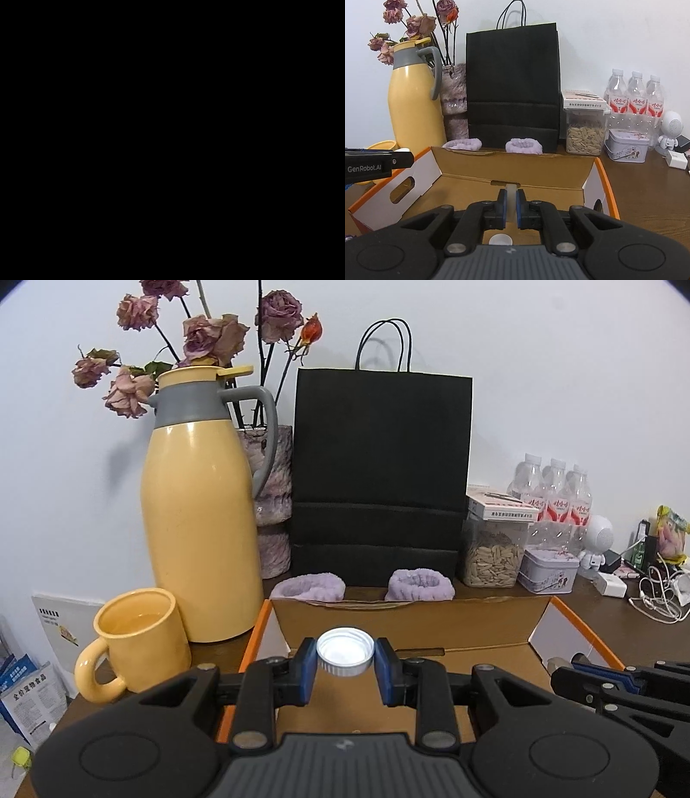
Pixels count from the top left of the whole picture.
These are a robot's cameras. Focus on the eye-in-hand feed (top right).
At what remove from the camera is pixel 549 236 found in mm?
63

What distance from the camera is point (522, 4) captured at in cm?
42.1

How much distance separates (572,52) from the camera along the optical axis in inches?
18.98

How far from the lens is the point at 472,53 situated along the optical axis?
459mm

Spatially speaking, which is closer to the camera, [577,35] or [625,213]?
[625,213]

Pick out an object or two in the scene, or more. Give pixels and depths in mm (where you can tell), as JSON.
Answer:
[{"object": "thin translucent whitish strip", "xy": [510, 201]}, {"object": "clear seed-filled plastic jar", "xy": [585, 131]}, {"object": "lilac tin", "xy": [626, 147], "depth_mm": 403}, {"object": "brown wooden table", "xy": [663, 206], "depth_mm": 252}]

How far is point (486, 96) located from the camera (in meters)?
0.490

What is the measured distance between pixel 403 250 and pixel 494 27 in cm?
60.8

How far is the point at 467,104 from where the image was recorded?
51.5 cm

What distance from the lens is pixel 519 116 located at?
18.90 inches

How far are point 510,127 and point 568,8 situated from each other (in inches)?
15.59

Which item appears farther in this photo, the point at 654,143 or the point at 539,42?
the point at 654,143

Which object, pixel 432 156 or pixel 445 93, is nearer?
pixel 432 156

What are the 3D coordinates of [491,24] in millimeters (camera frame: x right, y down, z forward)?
(-79, -367, 507)

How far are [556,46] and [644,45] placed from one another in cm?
29.7

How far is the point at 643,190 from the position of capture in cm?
30.6

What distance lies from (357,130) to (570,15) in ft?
4.432

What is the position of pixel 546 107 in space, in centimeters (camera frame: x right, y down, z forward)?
(7.2, -8.0, 44.8)
